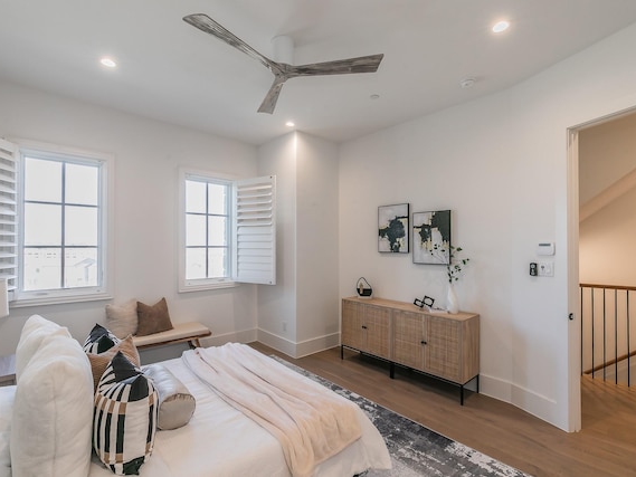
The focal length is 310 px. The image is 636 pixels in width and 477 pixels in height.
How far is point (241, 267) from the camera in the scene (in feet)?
14.1

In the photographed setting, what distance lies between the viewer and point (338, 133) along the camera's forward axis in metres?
4.12

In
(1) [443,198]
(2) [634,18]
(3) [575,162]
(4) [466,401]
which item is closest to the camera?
(2) [634,18]

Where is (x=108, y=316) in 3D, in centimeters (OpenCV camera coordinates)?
(-218, 82, 330)

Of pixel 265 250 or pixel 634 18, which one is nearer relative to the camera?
pixel 634 18

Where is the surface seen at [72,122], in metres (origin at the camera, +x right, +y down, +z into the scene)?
(-2.50, -1.18, 3.22)

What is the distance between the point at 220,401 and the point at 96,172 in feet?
9.77

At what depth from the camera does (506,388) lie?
2.82 meters

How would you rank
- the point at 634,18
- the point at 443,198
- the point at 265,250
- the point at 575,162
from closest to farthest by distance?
1. the point at 634,18
2. the point at 575,162
3. the point at 443,198
4. the point at 265,250

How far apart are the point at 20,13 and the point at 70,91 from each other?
44.4 inches

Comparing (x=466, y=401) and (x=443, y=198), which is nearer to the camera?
(x=466, y=401)

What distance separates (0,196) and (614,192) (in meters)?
6.47

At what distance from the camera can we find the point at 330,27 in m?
2.11

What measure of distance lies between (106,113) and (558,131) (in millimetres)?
4352

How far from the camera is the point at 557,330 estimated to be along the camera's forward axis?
2.44 meters

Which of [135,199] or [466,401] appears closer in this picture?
[466,401]

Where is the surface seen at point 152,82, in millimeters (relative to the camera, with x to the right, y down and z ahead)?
(-1498, -1421, 2860)

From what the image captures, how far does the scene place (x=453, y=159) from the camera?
328 centimetres

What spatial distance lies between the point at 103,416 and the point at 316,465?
0.99 m

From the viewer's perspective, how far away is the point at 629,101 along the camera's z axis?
2.03 m

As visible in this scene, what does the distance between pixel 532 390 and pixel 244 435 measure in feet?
8.08

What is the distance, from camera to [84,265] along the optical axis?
337 cm

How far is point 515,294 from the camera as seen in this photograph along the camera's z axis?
277 centimetres
